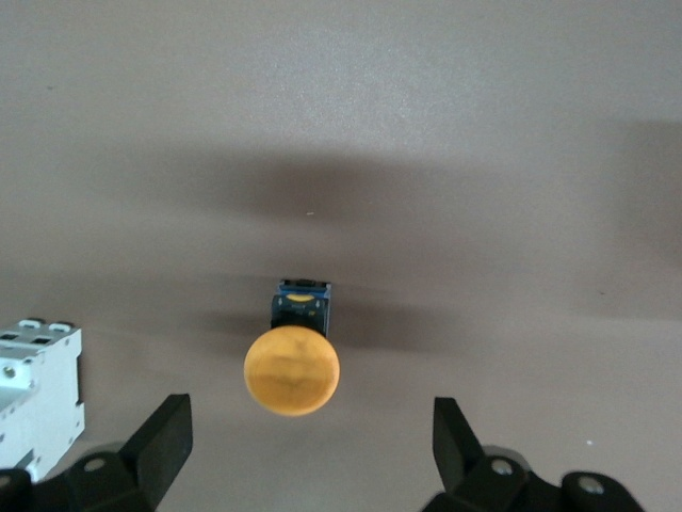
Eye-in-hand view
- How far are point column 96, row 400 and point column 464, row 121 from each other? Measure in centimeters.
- I get 27.5cm.
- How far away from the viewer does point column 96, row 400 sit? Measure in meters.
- It's roughly 0.258m from the lens.
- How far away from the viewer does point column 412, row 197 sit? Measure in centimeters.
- Point column 412, row 197 sits about 22.5cm away.
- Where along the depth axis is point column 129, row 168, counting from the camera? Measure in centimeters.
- About 21.9cm from the camera.
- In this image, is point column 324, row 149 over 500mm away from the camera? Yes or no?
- no
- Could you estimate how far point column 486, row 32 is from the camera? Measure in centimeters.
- Roughly 20.4cm.
